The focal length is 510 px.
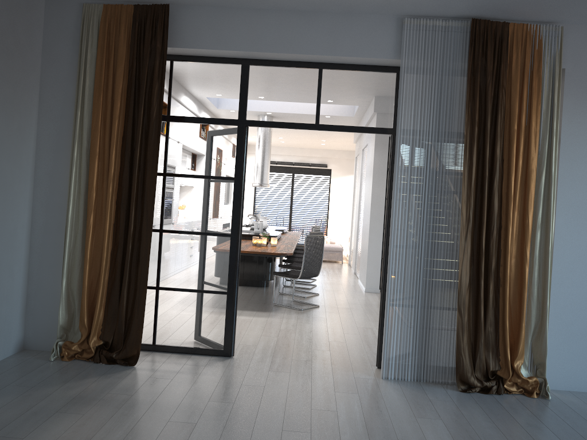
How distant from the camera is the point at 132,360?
422 centimetres

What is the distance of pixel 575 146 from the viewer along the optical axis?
426 centimetres

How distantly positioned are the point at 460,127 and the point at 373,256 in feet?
15.4

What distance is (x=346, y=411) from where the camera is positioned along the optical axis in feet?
11.6

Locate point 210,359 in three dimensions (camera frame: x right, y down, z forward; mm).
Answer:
(-733, 1352, 4494)

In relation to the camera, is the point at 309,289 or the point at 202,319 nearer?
the point at 202,319

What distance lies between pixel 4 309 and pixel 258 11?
10.7ft

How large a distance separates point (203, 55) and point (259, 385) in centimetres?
288

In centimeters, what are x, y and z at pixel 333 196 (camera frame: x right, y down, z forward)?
(136, -35, 1708)

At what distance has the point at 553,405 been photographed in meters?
3.91

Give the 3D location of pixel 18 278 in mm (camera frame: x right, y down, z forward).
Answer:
(-2331, 610, 4301)

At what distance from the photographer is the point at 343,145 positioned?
15.8 metres

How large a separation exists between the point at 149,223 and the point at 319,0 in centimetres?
229

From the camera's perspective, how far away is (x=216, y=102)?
4.60 meters

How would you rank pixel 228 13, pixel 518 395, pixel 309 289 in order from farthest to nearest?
pixel 309 289 > pixel 228 13 > pixel 518 395

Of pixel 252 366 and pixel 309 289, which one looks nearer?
pixel 252 366

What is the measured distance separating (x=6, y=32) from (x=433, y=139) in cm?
350

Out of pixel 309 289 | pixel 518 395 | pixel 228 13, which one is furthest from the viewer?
pixel 309 289

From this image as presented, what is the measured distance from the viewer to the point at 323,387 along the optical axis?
13.1 feet

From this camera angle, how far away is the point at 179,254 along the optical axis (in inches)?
182

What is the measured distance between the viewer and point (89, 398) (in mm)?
3477

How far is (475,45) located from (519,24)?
43cm
